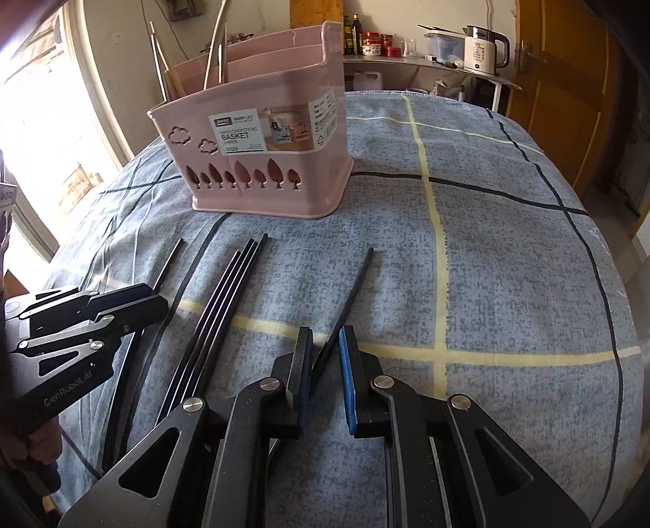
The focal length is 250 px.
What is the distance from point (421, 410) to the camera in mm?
63

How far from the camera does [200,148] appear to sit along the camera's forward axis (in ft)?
0.514

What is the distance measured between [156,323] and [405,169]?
0.242 metres

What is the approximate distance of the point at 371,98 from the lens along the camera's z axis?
350 millimetres

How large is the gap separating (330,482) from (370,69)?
1.528 m

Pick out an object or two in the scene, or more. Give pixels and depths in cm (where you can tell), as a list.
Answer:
- pink divided basket [264, 163]: 15.9 cm
- kettle [484, 53]
- cloth-covered table [488, 252]: 14.3 cm
- wooden door [569, 94]

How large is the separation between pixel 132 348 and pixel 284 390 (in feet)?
0.441

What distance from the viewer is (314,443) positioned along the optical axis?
0.096 m

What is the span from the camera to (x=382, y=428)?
6.6 centimetres

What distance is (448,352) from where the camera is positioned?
112 mm

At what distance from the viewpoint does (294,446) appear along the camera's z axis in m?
0.096

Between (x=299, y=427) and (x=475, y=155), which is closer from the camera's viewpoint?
(x=299, y=427)

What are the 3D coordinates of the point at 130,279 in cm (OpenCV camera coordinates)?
(-16.9, 0.6, 17.1)

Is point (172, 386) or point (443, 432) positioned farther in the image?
point (172, 386)

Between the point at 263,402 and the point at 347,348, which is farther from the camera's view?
the point at 347,348

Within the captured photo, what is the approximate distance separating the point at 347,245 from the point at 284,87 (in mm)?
106

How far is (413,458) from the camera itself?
0.151 ft

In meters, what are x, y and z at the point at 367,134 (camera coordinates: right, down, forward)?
(0.053, -0.164, 0.262)
